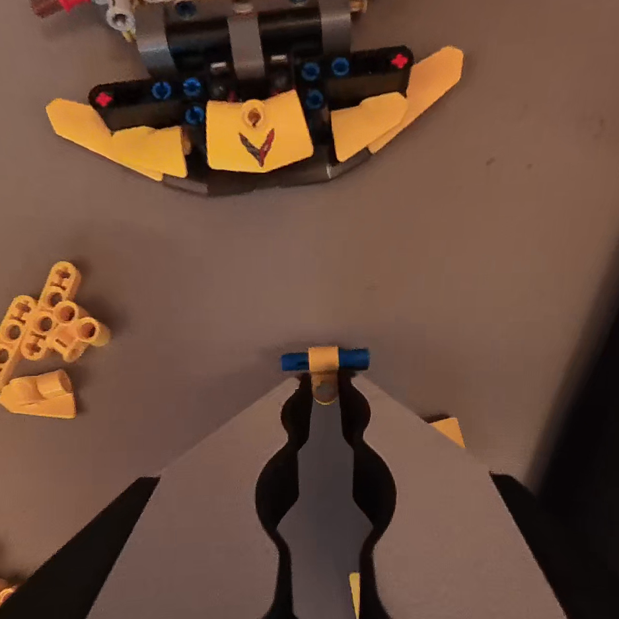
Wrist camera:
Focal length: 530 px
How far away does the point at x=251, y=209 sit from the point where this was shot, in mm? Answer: I'd say 177 millimeters.
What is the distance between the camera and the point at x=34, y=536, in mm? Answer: The camera is 154 millimeters from the point at x=34, y=536.
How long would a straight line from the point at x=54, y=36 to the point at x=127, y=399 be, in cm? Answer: Roughly 11.7 centimeters.
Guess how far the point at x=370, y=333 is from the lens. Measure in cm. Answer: Somewhere near 16.5 centimeters.
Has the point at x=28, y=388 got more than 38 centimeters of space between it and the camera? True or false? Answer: False.
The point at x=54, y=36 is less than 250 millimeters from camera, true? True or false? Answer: True.
